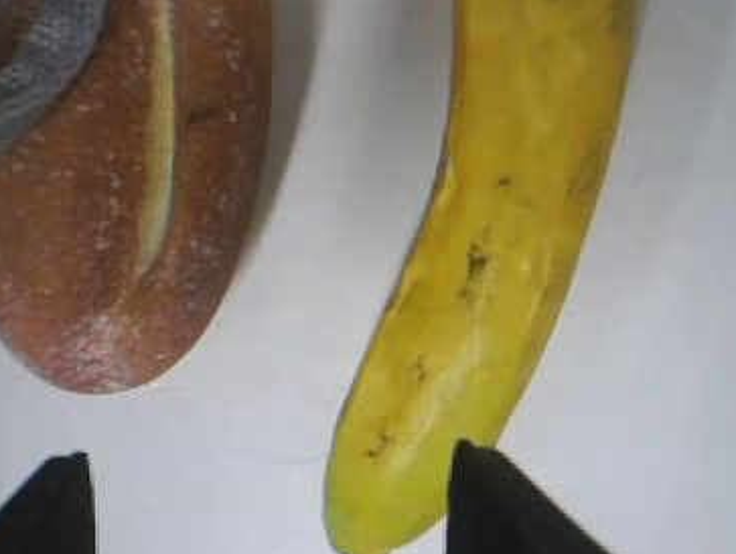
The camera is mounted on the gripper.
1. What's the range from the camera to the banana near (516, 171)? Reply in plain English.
The camera is separated from the banana near (516, 171) by 22.2cm.
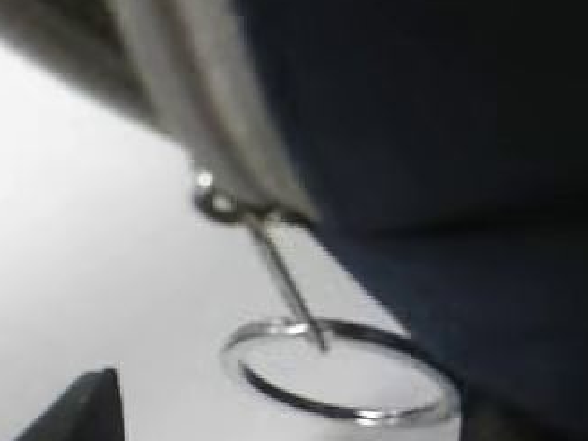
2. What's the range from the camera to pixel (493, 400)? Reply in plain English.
The camera is separated from pixel (493, 400) by 10.4cm.
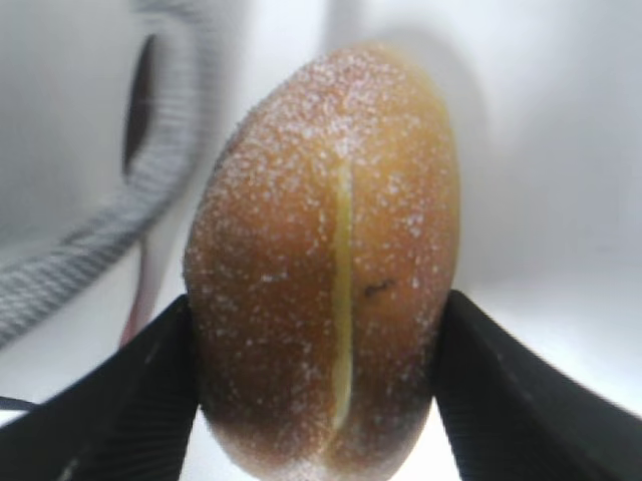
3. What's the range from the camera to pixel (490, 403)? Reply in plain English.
The camera is separated from pixel (490, 403) by 8.6cm.
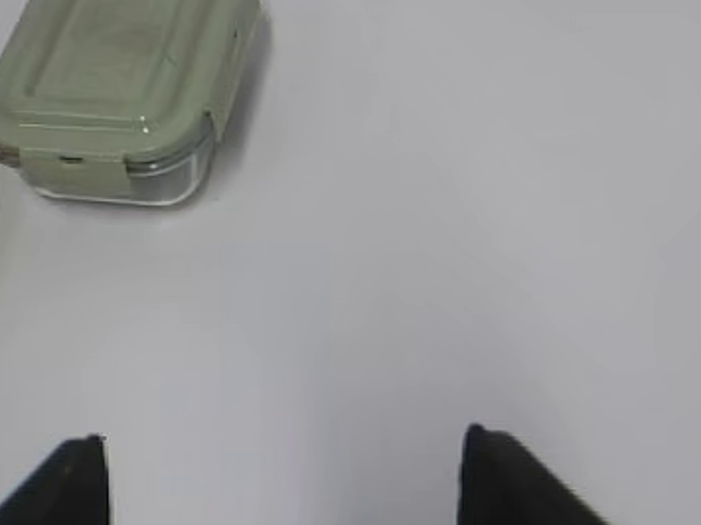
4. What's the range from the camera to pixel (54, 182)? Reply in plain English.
The camera is separated from pixel (54, 182) by 41.1cm.
